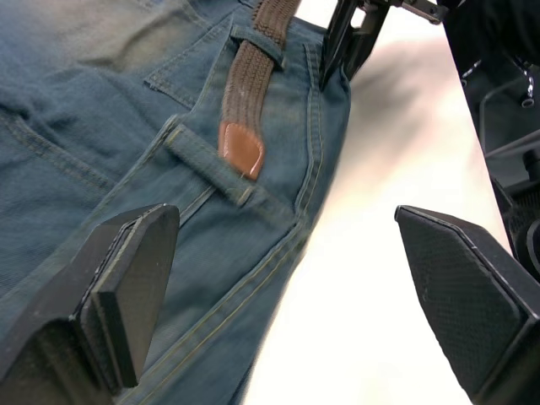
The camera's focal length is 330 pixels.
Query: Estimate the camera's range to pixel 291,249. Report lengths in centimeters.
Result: 22.6
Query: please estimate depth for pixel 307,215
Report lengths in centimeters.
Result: 24.2
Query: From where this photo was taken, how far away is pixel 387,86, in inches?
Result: 13.6
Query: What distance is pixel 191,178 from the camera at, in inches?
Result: 8.6
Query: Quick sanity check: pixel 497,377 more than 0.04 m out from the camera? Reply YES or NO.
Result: YES
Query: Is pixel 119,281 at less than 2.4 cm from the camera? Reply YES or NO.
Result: NO
